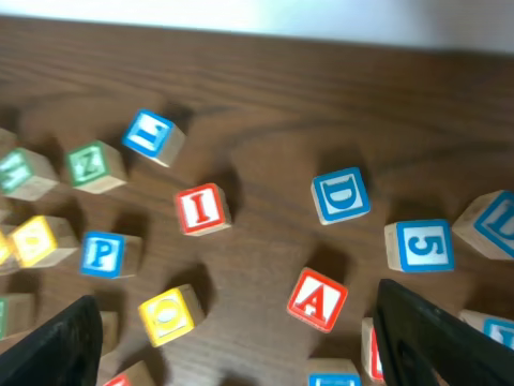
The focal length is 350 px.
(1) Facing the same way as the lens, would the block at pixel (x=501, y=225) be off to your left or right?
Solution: right
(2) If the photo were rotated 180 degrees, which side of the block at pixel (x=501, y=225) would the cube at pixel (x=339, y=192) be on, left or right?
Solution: right
